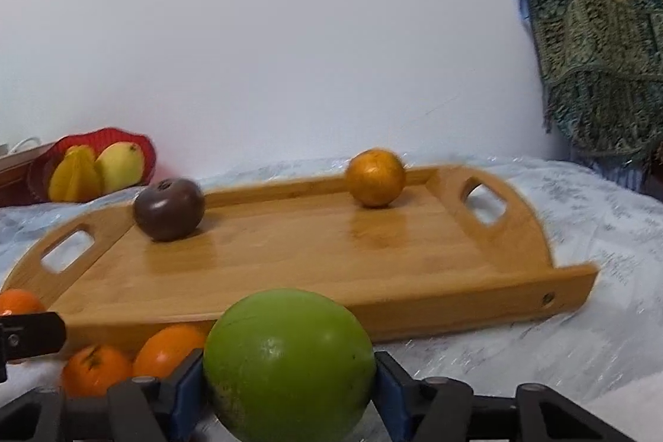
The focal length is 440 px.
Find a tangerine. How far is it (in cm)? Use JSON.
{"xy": [377, 172], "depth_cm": 35.1}
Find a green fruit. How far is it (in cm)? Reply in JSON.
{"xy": [288, 359], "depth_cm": 11.0}
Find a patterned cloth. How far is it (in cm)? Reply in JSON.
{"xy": [597, 0], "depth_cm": 49.9}
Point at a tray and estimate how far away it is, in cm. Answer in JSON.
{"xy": [416, 268], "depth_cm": 26.1}
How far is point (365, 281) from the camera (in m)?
0.256
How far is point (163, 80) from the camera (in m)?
0.737
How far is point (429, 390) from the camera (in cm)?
9.5
